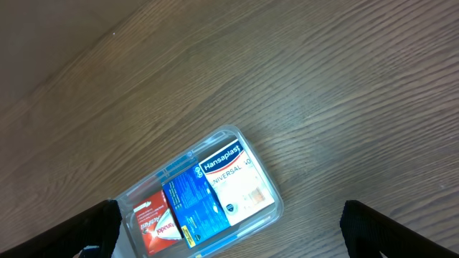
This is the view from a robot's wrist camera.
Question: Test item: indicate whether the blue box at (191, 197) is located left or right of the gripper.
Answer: Confirmed: left.

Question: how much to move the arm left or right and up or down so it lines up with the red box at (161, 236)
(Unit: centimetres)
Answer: You'd go 11.1 centimeters left and 25.3 centimeters down.

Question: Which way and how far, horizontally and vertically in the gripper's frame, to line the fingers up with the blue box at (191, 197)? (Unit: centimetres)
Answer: You'd move 5.9 centimeters left and 18.5 centimeters down.

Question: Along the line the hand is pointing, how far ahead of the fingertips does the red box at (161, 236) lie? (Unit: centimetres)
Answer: Estimated 20.4 centimeters.

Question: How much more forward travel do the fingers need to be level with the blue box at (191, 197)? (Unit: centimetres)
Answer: 22.1 centimeters or so.

